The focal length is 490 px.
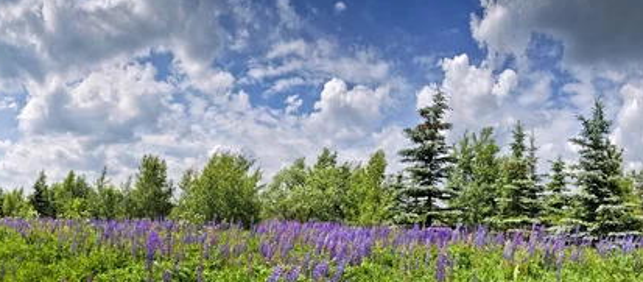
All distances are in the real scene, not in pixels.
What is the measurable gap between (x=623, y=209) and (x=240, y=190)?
13.9m

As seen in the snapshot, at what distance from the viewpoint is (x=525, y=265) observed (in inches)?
350

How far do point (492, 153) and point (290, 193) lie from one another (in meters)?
16.1

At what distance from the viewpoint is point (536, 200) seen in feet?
66.6

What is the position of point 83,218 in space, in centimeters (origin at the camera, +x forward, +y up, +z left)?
(1855, -285, 855)

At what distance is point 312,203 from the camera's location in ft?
98.4

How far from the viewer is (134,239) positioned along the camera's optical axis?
1105cm

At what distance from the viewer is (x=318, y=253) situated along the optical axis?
32.0ft

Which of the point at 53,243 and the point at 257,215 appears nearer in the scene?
the point at 53,243

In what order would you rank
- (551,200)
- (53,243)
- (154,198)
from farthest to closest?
(154,198) > (551,200) > (53,243)

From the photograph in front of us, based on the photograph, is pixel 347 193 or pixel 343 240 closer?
pixel 343 240

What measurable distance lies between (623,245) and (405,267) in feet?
21.5

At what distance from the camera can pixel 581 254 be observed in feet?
31.6

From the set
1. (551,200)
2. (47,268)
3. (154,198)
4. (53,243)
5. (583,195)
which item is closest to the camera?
(47,268)

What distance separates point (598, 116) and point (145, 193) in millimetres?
21691

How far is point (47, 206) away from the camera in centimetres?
5088

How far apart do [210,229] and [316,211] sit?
56.5ft

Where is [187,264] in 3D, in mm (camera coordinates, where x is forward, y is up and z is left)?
(8112, -2008, 2151)

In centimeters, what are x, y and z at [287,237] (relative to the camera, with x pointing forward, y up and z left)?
(1146, -227, 78)

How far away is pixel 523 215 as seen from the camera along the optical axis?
1990cm

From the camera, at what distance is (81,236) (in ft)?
41.4

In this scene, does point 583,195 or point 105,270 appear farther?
point 583,195

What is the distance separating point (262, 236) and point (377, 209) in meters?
8.36
